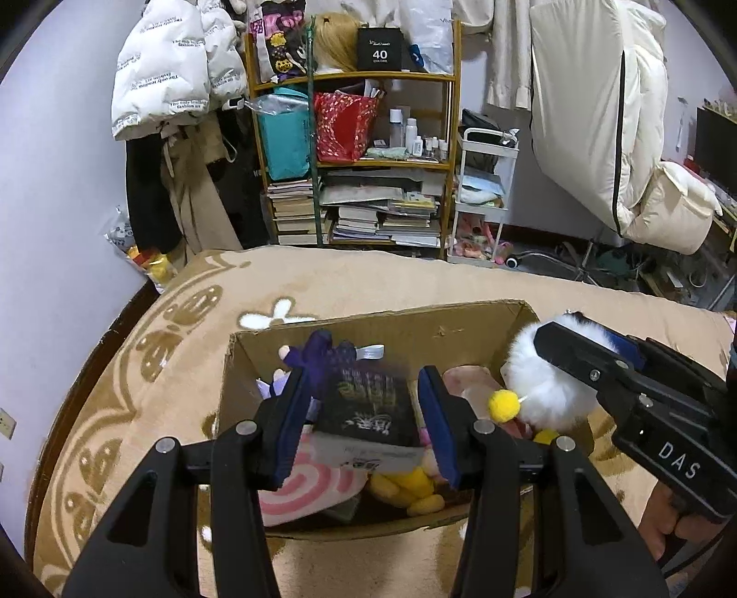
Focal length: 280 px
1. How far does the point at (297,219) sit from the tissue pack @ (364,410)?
I'd say 40.2 inches.
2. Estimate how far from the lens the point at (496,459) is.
The depth is 2.5 inches.
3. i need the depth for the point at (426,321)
8.4 inches or so.
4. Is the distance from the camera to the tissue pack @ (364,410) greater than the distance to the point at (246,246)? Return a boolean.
false
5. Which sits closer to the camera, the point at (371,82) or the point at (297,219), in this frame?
The nearer one is the point at (371,82).
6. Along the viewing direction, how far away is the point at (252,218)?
It's about 43.0 inches away.
